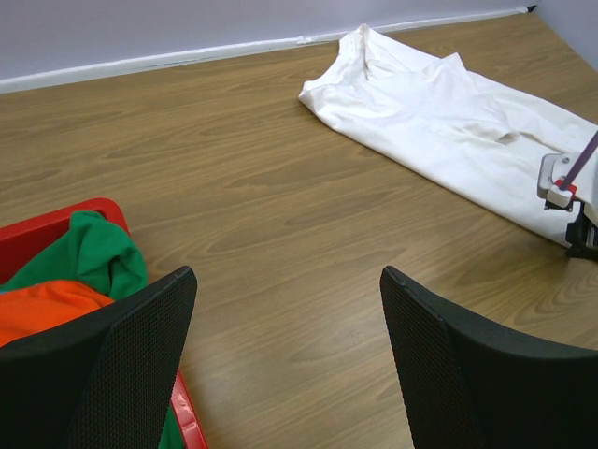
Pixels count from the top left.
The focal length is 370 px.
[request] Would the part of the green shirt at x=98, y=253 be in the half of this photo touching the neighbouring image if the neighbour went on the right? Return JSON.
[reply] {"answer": "no"}
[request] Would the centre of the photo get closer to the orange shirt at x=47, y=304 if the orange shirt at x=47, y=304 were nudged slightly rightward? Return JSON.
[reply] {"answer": "yes"}
